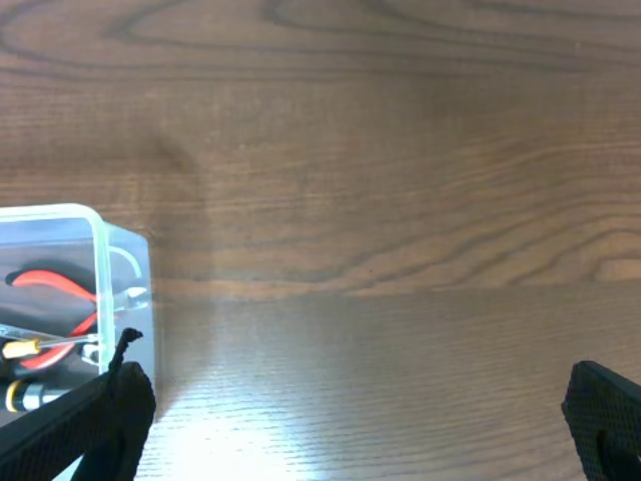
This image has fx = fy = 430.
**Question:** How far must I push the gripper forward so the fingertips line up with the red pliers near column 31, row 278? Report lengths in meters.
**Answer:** Around 0.232 meters forward.

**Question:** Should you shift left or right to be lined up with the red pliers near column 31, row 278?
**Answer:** Left for the red pliers near column 31, row 278.

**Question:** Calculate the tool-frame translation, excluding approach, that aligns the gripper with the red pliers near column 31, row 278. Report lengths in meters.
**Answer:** Go 0.267 meters left and 0.104 meters down.

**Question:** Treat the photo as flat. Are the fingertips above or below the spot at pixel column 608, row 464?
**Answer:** In the photo, the fingertips are above the spot at pixel column 608, row 464.

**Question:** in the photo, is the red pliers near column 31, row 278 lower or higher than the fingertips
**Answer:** In the photo, the red pliers near column 31, row 278 appears higher than the fingertips.

